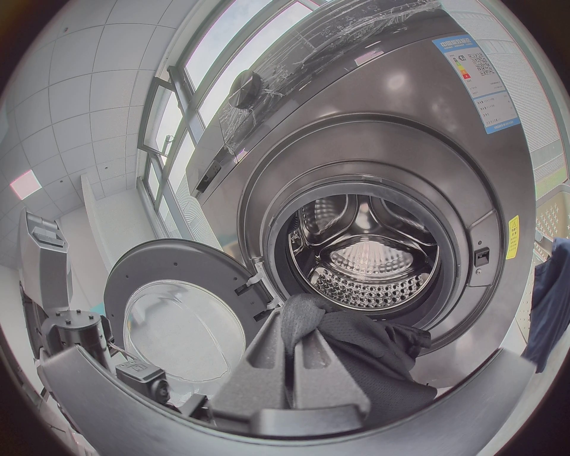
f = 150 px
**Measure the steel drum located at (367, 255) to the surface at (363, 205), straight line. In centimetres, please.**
17.7 centimetres.

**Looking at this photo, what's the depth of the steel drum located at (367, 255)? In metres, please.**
0.482 metres.

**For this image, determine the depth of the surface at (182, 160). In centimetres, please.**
174.5 centimetres.

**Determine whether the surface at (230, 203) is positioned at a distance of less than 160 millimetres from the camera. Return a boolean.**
False

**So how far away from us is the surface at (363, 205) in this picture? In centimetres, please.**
42.3 centimetres.

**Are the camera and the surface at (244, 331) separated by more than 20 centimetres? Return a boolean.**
True

